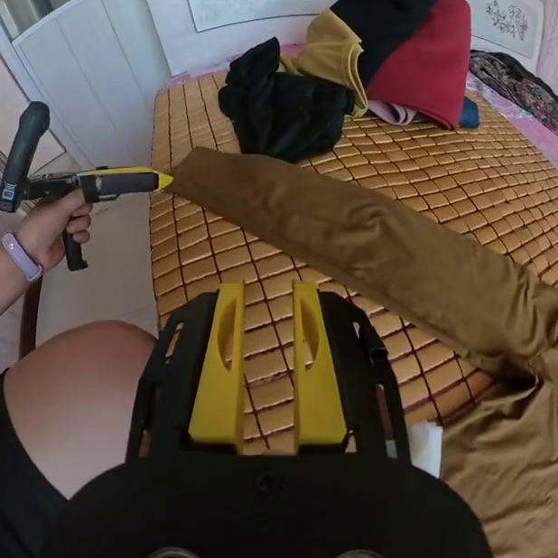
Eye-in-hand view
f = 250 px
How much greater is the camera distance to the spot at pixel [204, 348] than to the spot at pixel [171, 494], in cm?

4.2

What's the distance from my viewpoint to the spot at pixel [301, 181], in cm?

30.7

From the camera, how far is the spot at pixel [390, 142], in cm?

35.0

